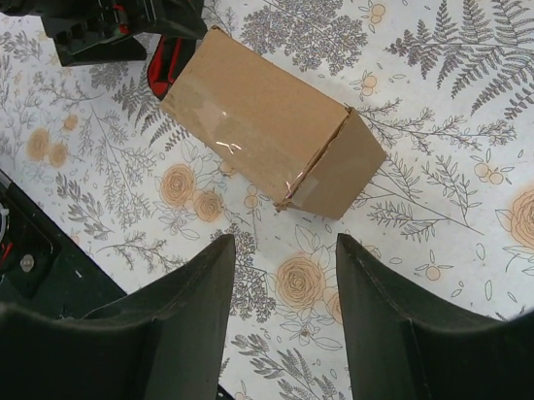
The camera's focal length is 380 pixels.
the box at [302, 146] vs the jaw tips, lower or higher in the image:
higher
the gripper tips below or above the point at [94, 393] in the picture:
above
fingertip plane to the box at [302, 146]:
64 mm
